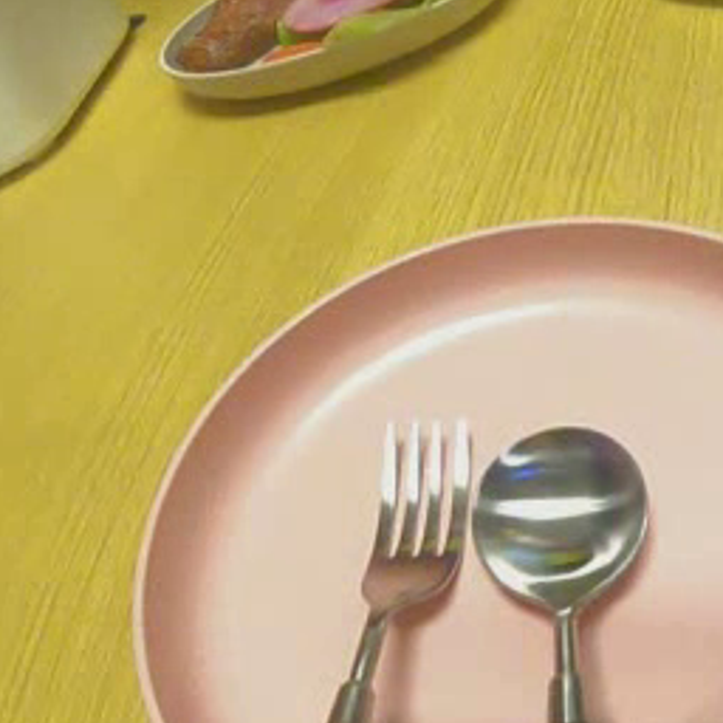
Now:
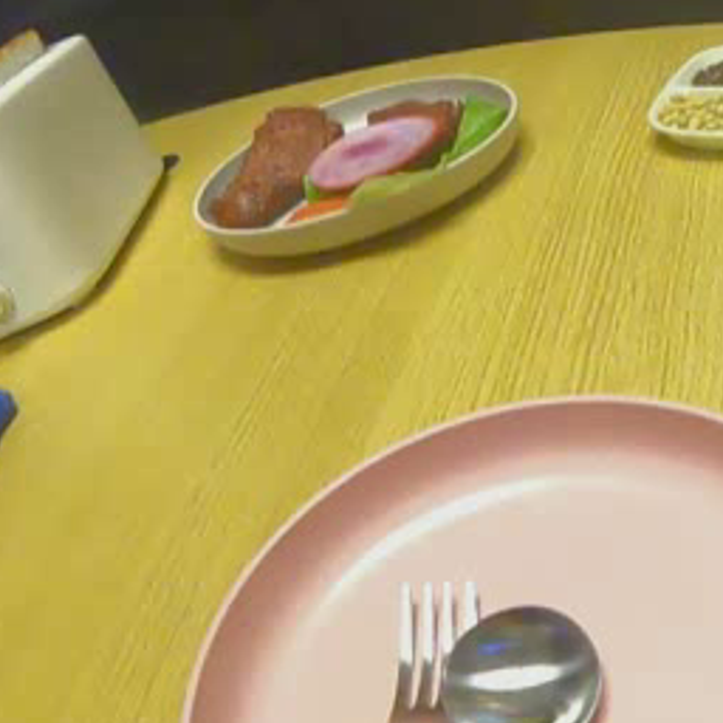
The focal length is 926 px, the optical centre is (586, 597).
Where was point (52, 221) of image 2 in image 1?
[10, 81]
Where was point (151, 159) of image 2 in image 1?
[117, 19]
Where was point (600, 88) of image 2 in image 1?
out of view
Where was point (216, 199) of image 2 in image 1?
[183, 46]
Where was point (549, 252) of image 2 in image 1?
[541, 90]
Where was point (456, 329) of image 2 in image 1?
[440, 164]
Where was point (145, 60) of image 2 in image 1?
out of view
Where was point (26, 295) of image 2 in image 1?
out of view
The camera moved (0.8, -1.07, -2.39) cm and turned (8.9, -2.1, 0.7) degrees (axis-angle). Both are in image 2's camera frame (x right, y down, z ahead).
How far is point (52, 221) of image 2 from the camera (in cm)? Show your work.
Match in image 1: (10, 81)
Lens distortion: too large to triangulate
Estimated depth ≈ 42.9 cm
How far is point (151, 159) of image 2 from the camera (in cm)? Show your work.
Match in image 1: (117, 19)
Lens distortion: too large to triangulate
Estimated depth ≈ 54.7 cm
